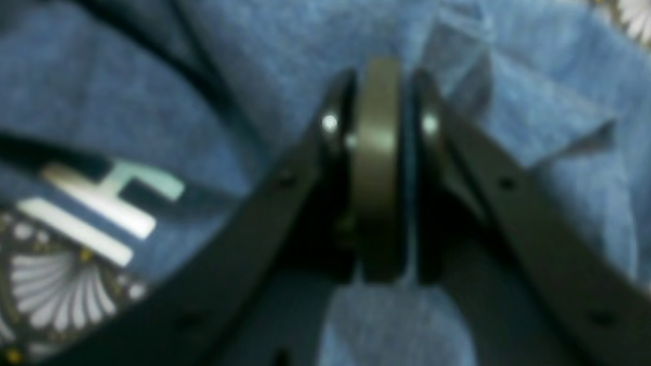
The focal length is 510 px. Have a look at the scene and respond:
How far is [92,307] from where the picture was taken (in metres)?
0.170

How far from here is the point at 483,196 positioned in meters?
0.078

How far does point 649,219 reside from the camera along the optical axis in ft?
0.509

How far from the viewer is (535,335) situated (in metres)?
0.062

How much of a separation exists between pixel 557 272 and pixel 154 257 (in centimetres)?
13.0

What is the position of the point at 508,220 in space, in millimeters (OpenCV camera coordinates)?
(27, 5, 72)

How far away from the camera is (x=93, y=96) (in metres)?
0.143

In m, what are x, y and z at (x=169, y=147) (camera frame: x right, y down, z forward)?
(-0.042, -0.010, 0.149)

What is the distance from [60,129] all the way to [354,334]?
10.1 centimetres

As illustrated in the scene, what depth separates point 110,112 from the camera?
0.144 metres

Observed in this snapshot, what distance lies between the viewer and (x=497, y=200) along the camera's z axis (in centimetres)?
7.6

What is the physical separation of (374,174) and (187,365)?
4.5 centimetres

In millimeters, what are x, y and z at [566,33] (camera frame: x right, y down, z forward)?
(79, -49, 154)

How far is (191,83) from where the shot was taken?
0.153 metres

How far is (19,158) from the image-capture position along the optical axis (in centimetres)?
16.0
